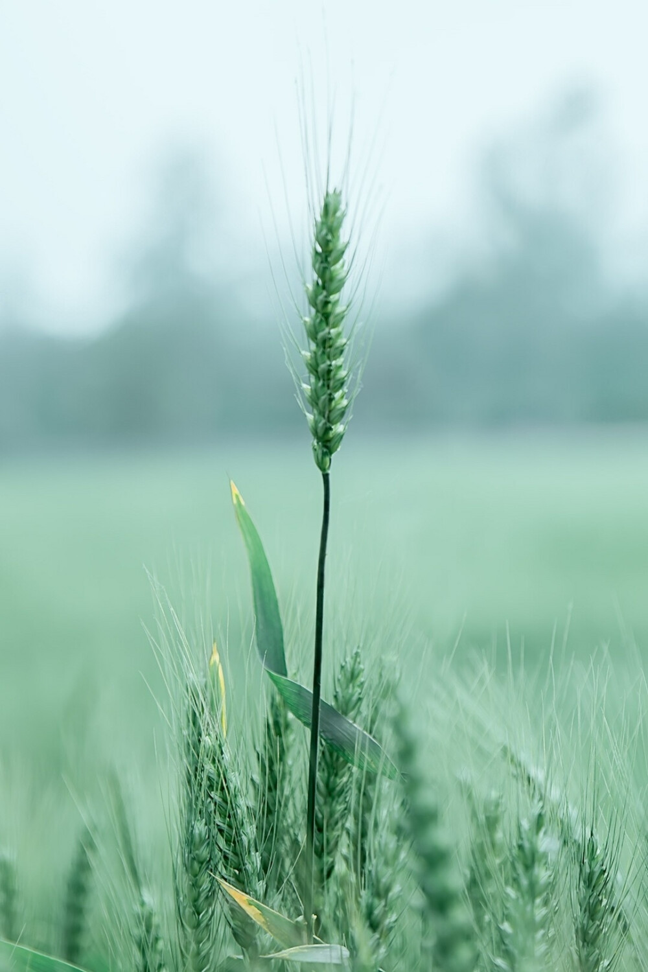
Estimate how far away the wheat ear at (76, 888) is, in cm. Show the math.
Endpoints: (84, 828), (69, 961)
True size ~ 4.6 cm
Size in the image = sqrt((84 - 69)**2 + (961 - 828)**2) = 134 px
Focal length ~ 3600 px
Distance = focal length * true size / size in the image = 3600 * 4.6 / 134 = 123.6 cm
